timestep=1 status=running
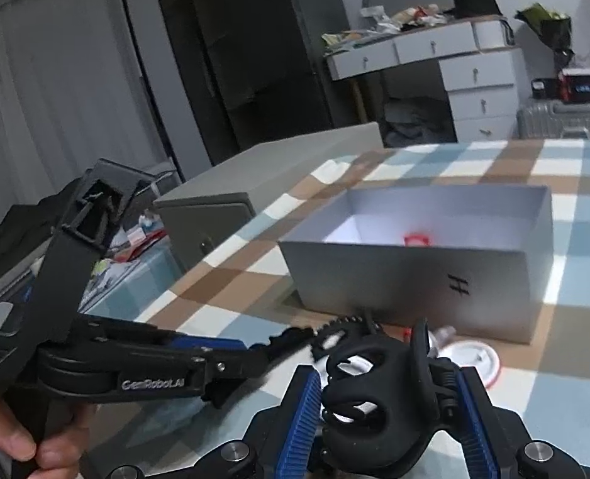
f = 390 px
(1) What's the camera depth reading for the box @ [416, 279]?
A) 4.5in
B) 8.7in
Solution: B
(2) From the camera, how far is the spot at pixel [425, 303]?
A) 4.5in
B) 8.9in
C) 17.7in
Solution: B
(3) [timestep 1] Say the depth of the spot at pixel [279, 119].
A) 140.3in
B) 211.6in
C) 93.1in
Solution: C
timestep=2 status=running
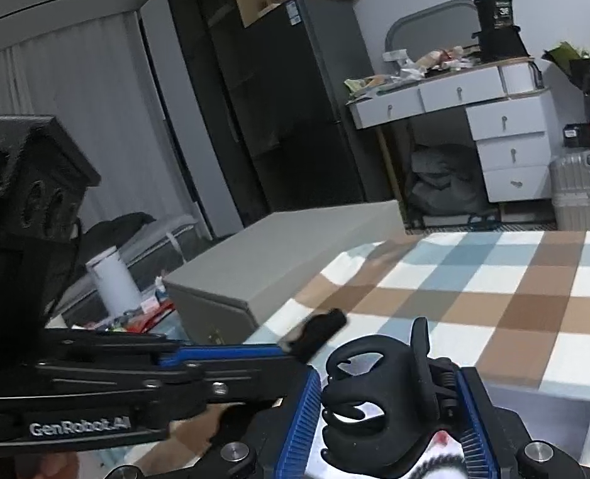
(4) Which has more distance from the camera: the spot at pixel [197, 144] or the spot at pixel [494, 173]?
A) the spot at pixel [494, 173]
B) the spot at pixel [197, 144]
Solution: B
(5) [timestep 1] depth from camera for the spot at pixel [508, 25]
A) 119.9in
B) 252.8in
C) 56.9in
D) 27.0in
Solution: C
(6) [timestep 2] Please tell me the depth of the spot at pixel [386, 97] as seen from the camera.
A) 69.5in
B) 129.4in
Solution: A
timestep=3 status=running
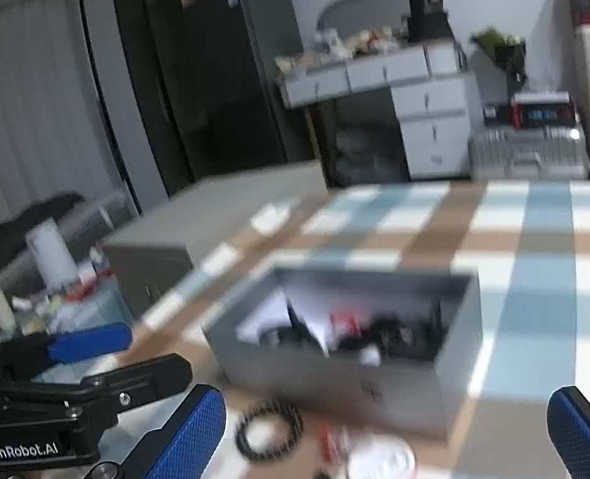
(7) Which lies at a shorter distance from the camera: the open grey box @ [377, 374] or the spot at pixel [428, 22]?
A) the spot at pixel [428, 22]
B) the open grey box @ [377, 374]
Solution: B
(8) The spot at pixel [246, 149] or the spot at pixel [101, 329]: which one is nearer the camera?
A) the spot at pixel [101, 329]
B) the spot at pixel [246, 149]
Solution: A
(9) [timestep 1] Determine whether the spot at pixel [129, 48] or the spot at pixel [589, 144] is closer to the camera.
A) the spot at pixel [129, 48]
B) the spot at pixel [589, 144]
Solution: B
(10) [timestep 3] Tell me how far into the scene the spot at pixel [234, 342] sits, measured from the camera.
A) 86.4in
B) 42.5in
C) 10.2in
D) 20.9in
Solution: C
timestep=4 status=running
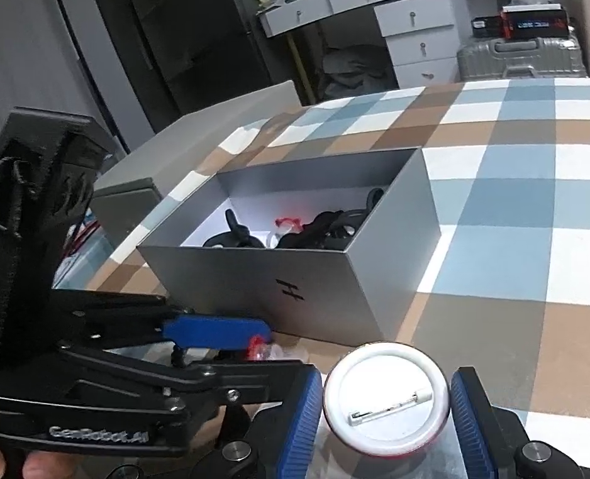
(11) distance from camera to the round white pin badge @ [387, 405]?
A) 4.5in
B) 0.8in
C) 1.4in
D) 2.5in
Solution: A
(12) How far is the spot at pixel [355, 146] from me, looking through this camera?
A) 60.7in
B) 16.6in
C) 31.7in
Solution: B
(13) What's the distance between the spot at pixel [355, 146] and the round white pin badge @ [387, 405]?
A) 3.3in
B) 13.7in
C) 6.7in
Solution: B
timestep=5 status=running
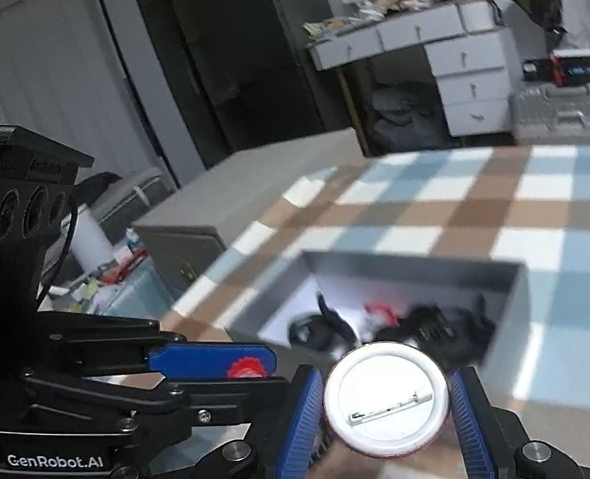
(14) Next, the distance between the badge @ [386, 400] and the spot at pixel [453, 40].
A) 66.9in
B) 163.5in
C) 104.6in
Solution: A
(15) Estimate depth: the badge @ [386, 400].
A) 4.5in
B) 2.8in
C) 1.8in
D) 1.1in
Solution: A
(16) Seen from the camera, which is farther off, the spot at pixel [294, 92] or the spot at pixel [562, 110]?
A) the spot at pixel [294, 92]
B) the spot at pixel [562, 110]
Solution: A
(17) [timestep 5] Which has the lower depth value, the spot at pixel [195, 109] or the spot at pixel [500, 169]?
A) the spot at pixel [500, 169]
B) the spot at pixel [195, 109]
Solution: A
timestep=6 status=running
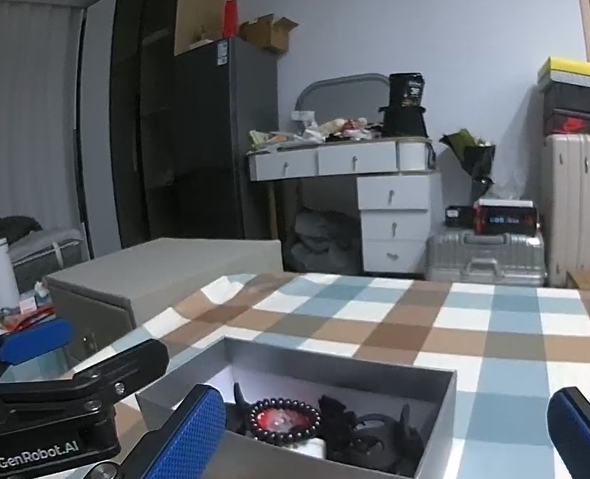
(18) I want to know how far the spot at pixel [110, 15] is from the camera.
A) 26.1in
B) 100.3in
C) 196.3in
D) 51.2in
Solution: B
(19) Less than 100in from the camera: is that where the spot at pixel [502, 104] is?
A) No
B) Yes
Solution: B
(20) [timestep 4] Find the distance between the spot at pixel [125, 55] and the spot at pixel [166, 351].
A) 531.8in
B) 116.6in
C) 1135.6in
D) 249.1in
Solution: B
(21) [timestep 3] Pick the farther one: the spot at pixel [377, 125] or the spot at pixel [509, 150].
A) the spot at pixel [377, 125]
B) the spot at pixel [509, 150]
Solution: A
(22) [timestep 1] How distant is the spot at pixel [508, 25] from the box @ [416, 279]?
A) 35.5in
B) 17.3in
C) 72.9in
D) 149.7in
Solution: C
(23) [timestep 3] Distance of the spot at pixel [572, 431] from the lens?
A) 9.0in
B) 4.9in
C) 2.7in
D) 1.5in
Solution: C
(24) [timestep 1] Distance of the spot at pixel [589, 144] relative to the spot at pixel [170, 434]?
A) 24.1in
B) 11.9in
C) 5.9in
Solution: A
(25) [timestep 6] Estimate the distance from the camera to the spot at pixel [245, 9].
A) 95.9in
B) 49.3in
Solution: A
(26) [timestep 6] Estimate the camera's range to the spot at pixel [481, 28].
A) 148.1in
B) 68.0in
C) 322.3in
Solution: B
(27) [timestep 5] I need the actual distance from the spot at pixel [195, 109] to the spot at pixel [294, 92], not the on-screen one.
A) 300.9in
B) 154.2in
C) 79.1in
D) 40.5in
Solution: D
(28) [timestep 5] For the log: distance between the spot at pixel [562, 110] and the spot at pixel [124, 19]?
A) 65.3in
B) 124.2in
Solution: B
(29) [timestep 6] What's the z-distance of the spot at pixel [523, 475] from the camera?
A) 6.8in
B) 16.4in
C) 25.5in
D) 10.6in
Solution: A
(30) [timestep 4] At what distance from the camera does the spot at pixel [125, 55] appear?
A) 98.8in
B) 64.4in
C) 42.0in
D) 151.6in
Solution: A
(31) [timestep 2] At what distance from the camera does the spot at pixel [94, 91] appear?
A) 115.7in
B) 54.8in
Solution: A
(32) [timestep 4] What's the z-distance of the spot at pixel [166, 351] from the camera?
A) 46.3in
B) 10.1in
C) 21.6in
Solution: B
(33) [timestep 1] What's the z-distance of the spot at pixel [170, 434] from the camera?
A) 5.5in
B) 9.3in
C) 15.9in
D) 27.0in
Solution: B
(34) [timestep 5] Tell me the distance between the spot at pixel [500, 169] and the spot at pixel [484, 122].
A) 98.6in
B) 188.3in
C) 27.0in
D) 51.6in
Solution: D
